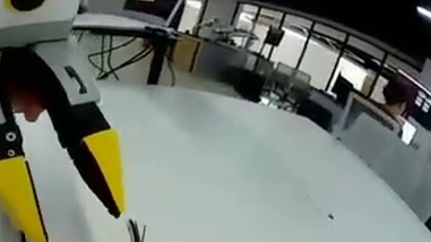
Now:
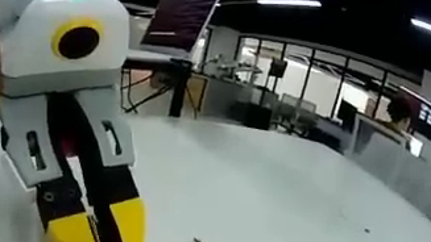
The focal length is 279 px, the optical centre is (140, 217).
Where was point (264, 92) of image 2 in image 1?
[258, 59]
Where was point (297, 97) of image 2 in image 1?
[292, 67]
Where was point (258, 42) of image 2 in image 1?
[257, 9]
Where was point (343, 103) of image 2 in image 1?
[339, 78]
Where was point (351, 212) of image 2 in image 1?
[319, 195]
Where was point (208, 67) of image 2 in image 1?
[203, 30]
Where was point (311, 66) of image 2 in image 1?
[310, 37]
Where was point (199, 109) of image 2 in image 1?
[190, 71]
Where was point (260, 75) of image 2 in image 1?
[256, 42]
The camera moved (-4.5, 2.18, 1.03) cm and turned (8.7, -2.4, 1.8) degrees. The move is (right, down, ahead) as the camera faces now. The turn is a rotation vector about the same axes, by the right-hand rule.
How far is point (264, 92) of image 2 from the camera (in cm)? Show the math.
Same point in image 1: (258, 59)
Lens distortion: too large to triangulate
Estimated depth ≈ 422.8 cm
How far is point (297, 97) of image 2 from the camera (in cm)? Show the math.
Same point in image 1: (292, 67)
Lens distortion: too large to triangulate
Estimated depth ≈ 412.6 cm
